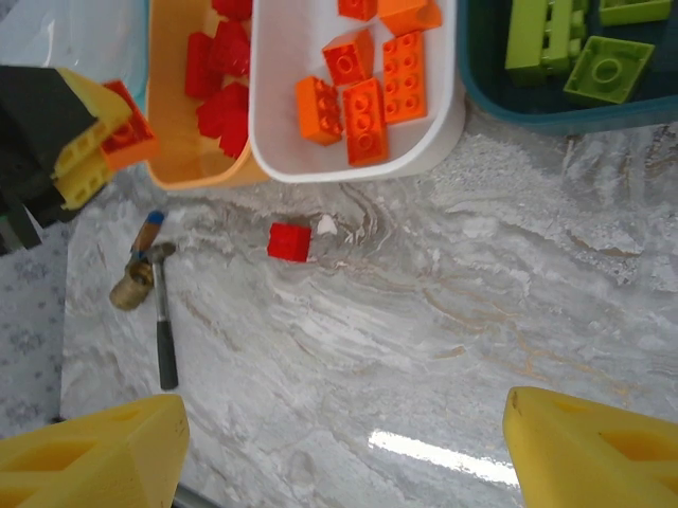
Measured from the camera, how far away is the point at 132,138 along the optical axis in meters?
0.246

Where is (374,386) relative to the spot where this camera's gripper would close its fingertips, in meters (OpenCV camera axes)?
(0.026, 0.071, 0.238)

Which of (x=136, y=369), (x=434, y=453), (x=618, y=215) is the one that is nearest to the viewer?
(x=618, y=215)

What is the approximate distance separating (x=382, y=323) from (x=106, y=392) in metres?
0.460

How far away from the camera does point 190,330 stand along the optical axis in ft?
1.544

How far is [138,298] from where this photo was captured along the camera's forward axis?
0.505 m

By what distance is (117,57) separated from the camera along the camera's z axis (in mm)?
399

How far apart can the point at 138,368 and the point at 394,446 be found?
36.9 centimetres

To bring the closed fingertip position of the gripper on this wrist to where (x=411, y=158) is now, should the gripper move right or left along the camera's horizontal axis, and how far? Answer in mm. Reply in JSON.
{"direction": "right", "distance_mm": 41}

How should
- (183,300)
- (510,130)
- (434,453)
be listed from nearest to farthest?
(510,130) < (434,453) < (183,300)

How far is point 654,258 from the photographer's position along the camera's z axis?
0.231m

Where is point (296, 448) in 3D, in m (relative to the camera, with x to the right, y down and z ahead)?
(-0.040, 0.177, 0.376)

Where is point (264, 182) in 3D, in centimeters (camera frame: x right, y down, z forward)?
(-7.5, -7.1, 41.0)

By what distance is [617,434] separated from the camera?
0.070 meters

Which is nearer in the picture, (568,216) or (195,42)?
(568,216)

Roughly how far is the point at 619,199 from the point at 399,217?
0.144 m

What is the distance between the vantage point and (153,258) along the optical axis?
0.492 metres

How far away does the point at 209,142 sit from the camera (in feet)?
1.483

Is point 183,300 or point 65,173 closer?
point 65,173

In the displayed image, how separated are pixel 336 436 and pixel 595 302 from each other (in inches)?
8.93

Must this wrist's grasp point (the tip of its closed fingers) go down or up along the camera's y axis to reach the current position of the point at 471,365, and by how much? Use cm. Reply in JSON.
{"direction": "down", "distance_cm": 4.2}

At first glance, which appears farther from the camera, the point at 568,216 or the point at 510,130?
the point at 510,130

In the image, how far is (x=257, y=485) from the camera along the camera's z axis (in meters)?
0.401

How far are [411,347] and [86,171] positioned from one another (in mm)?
247

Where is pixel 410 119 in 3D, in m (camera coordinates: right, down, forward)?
(0.053, -0.103, 0.313)

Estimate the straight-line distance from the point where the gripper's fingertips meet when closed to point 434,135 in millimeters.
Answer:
190

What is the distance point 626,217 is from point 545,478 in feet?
0.708
